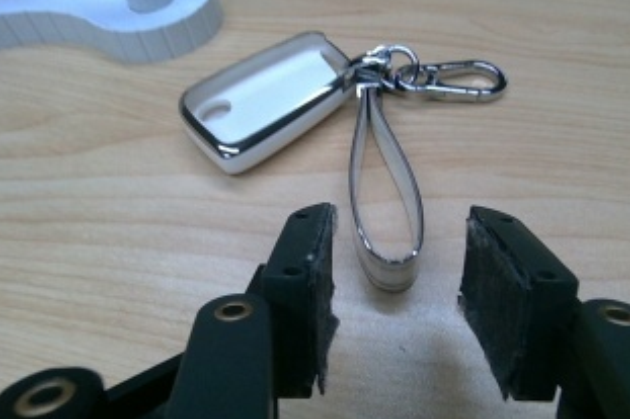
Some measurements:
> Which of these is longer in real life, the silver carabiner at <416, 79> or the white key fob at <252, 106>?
the white key fob
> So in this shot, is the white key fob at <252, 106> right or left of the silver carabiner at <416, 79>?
left
